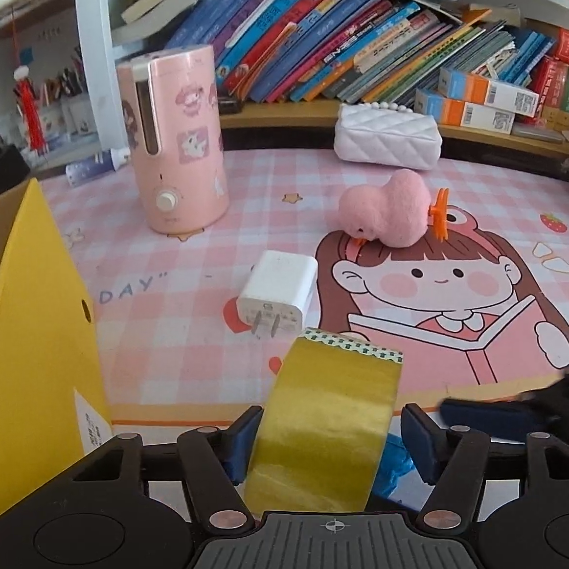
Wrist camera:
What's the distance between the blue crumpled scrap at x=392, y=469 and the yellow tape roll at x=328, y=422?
Around 5 centimeters, point to point.

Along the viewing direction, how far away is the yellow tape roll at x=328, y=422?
Its depth is about 12 centimeters.

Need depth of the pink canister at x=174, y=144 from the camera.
Approximately 24 centimeters.

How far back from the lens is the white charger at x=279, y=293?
It's about 23 centimeters away.

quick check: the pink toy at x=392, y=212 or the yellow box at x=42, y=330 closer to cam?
Closer: the yellow box

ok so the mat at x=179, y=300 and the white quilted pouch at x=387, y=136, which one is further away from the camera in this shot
The farther one is the white quilted pouch.

